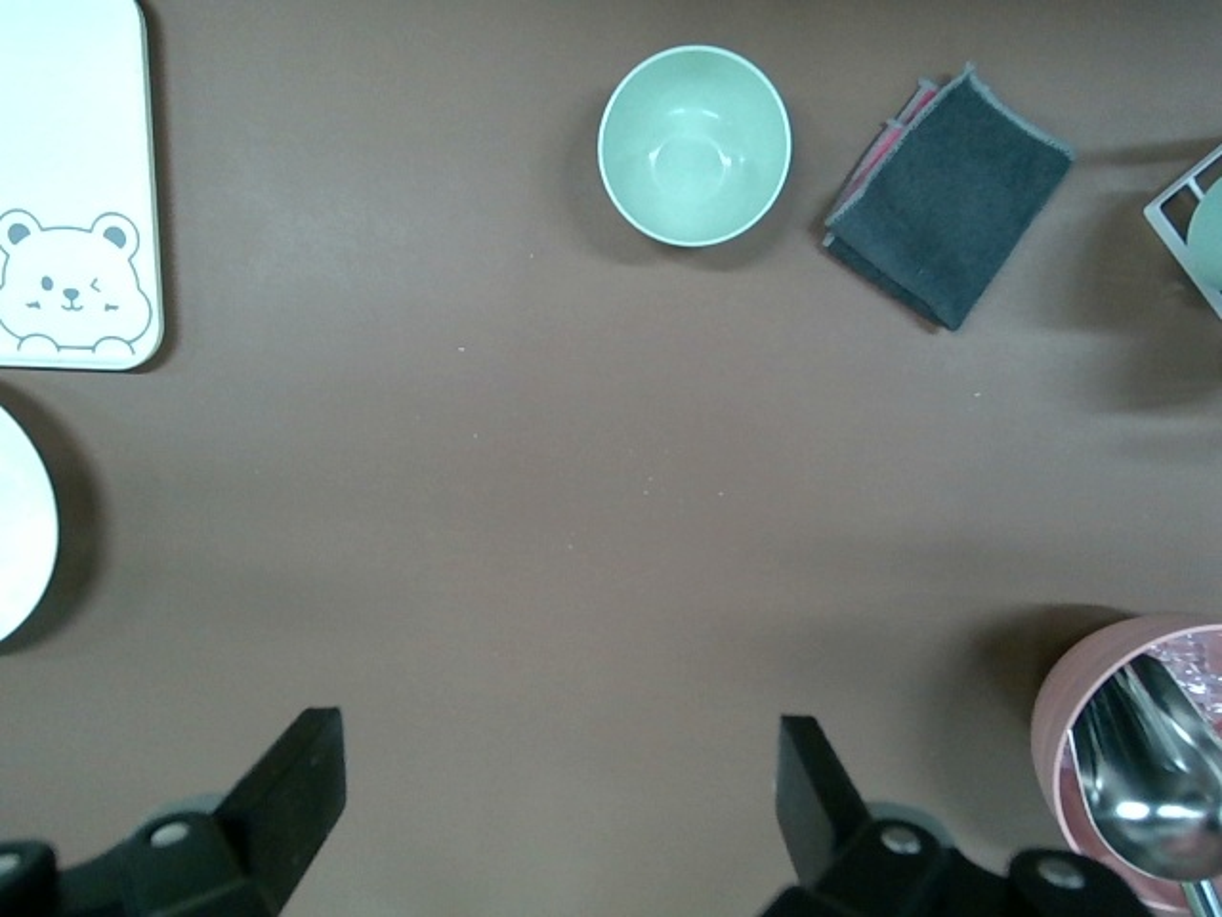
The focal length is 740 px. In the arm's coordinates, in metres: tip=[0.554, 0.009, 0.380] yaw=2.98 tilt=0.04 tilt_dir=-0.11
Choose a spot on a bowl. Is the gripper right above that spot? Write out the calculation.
Bowl: pixel (694, 132)
Where the gripper would land: (616, 481)
Gap right in the image: about 0.054 m
Gap up in the image: about 0.238 m
Image right, in the arm's axes = (cos(yaw), sin(yaw)) = (cos(2.98), sin(2.98)) = (-0.987, 0.161)
Image up, in the arm's axes = (-sin(yaw), cos(yaw)) = (-0.161, -0.987)
Move = gap right * image right + gap up * image up = 0.054 * (-0.987, 0.161) + 0.238 * (-0.161, -0.987) = (-0.092, -0.226) m
New position = tip + move = (0.554, 0.009) + (-0.092, -0.226) = (0.462, -0.217) m
Distance to move = sqrt((-0.092)^2 + (-0.226)^2) = 0.244 m
Lined up (within 0.02 m)? 0.244 >= 0.02, so no
